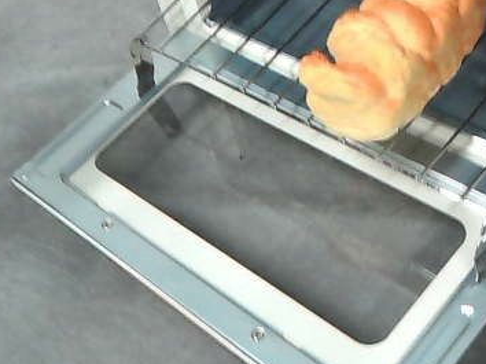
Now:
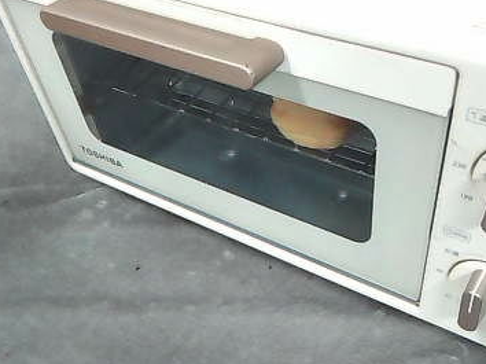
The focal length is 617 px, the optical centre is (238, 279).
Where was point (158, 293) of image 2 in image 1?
[262, 187]
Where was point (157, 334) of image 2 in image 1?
[259, 232]
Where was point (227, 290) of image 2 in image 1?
[338, 188]
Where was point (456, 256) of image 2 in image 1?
out of view
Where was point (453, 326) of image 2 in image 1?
out of view
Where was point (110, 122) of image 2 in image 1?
out of view
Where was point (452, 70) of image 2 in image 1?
out of view
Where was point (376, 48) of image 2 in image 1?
out of view
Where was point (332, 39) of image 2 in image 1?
out of view
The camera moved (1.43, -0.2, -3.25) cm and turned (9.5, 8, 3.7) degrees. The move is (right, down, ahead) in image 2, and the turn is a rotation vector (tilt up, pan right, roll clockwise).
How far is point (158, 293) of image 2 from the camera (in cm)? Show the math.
Match in image 1: (262, 187)
Lens distortion: small
Corrected for the turn = (262, 187) rotated by (-9.5, -8, -3.7) degrees = (173, 291)
Parallax in x = 173 - 158 = 15 px
Pixels from centre = 173 - 238 = -65 px
Depth = (focal length * move right - pixels from centre * move ahead) / parallax = (617 * 1.43 - (-65) * (-3.25)) / 15 = (882.31 - 211.25) / 15 = 671.06 / 15 = 44.7 cm
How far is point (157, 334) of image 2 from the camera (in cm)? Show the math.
Match in image 1: (259, 232)
Lens distortion: small
Corrected for the turn = (259, 232) rotated by (-9.5, -8, -3.7) degrees = (173, 336)
Parallax in x = 173 - 157 = 16 px
Pixels from centre = 173 - 238 = -65 px
Depth = (focal length * move right - pixels from centre * move ahead) / parallax = (617 * 1.43 - (-65) * (-3.25)) / 16 = (882.31 - 211.25) / 16 = 671.06 / 16 = 41.9 cm
